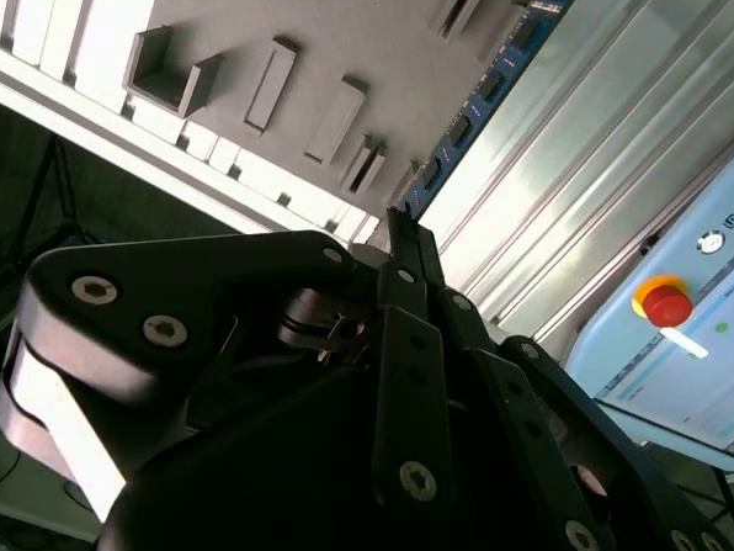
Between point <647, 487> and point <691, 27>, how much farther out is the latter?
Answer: The distance from the camera to point <691, 27> exceeds that to point <647, 487> by 19.9cm.
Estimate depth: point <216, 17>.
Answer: Measured from the camera, point <216, 17> is 29.0cm away.
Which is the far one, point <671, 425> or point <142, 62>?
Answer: Comparing point <142, 62> and point <671, 425>, the more distant object is point <671, 425>.
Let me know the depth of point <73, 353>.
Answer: The depth at point <73, 353> is 6.8cm.
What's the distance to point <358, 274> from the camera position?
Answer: From where the picture was taken, point <358, 274> is about 12.0cm away.
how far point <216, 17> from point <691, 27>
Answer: From point <216, 17> to point <691, 27> it is 28.3cm.
